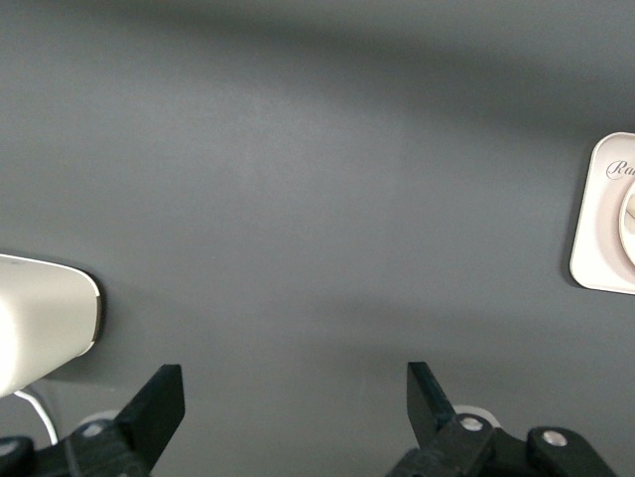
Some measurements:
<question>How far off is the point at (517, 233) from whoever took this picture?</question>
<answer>55.1 centimetres.</answer>
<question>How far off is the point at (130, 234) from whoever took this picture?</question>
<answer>56.4 centimetres.</answer>
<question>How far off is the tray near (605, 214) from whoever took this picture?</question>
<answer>54.2 centimetres.</answer>
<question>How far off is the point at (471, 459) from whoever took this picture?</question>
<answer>9.1 centimetres.</answer>
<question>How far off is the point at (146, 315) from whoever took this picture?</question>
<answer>57.6 centimetres.</answer>
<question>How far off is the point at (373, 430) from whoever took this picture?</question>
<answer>58.6 centimetres.</answer>
